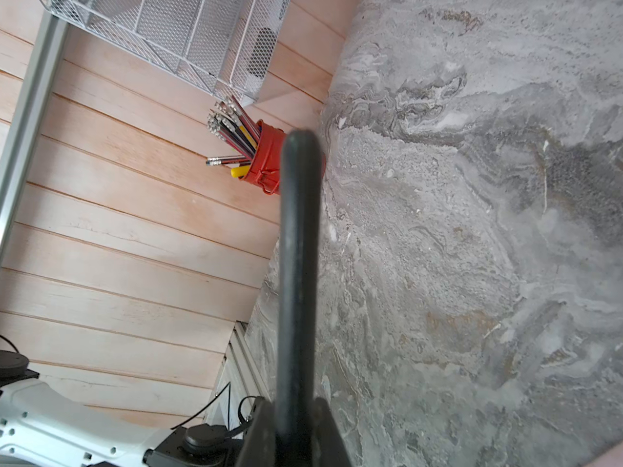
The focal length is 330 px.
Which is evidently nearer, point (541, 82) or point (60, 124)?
point (541, 82)

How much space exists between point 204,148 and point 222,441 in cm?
45.0

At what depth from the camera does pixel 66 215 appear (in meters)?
0.533

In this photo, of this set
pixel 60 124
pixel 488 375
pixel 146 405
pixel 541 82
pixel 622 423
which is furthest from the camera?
pixel 146 405

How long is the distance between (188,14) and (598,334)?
57.7 centimetres

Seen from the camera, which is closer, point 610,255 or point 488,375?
point 610,255

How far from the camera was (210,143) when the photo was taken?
0.602 meters

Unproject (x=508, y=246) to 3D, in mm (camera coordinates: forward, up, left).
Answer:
(241, -8, -140)

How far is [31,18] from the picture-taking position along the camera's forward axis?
47.8 cm

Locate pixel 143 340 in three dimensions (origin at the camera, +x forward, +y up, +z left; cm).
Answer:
(61.7, -19.2, 32.5)

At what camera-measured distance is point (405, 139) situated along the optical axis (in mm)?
377

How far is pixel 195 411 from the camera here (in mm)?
682

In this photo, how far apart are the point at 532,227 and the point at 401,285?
123mm

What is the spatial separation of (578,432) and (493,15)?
1.042 feet

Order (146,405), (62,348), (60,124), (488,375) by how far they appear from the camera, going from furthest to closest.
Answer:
(146,405), (62,348), (60,124), (488,375)

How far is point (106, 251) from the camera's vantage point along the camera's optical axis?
0.565 m

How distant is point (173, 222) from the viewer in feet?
1.966

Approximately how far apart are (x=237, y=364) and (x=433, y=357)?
1.482ft

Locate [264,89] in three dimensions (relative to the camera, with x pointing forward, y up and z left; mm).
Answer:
(603, 249, 88)

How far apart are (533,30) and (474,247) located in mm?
171

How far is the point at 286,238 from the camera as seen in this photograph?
0.199 feet

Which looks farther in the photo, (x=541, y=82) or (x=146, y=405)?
(x=146, y=405)

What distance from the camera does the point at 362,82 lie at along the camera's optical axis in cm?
50.1
